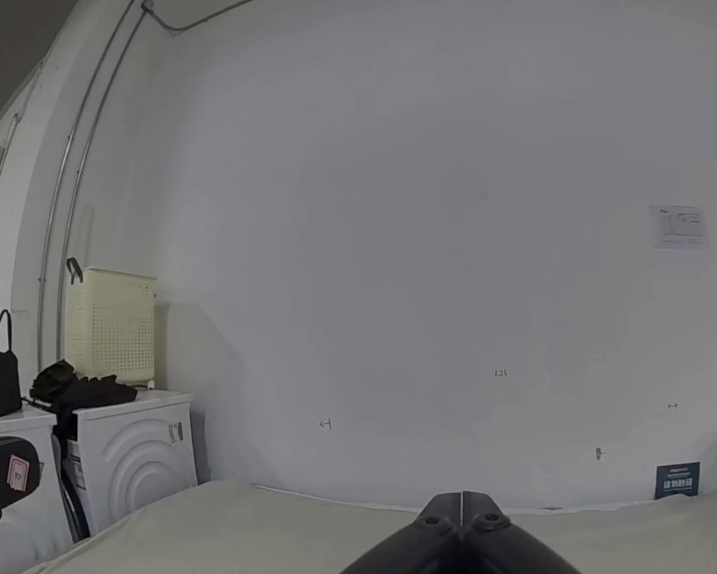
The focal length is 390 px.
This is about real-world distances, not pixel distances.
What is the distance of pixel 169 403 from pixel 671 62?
2.502m

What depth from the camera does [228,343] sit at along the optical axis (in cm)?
162.3

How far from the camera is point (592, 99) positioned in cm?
121.0

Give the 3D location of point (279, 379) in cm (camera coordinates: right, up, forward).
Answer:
(-32.0, -35.4, 149.8)

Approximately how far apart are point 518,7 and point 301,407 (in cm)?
197.2

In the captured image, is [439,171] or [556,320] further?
[439,171]

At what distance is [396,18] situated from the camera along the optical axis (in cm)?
160.1

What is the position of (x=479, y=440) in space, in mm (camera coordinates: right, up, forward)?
(393, -514, 1176)

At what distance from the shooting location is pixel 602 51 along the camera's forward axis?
4.008ft

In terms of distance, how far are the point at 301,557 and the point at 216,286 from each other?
1.191 metres

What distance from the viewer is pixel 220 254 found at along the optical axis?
1711 mm

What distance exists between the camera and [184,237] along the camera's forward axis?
1.825 m

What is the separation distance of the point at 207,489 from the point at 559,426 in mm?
1290

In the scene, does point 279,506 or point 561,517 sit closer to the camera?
point 561,517

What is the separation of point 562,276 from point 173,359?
1721 mm

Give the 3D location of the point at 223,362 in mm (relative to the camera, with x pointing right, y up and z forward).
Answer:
(-597, -307, 1620)

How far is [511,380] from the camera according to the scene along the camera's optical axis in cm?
117.2

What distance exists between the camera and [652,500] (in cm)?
87.3

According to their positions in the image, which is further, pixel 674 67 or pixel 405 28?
pixel 405 28

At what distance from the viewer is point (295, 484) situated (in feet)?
4.625

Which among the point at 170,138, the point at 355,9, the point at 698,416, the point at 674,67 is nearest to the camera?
the point at 698,416

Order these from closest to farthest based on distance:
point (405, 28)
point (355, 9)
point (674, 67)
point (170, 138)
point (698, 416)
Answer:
point (698, 416)
point (674, 67)
point (405, 28)
point (355, 9)
point (170, 138)

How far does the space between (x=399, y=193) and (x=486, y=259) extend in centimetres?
41.3
